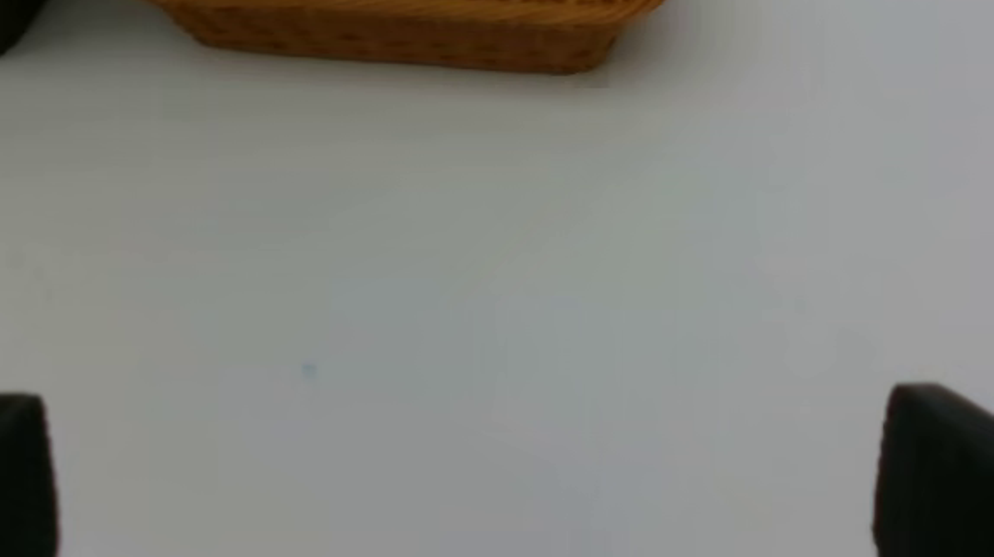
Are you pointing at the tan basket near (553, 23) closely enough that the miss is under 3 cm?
no
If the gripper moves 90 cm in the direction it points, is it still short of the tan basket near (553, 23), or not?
no
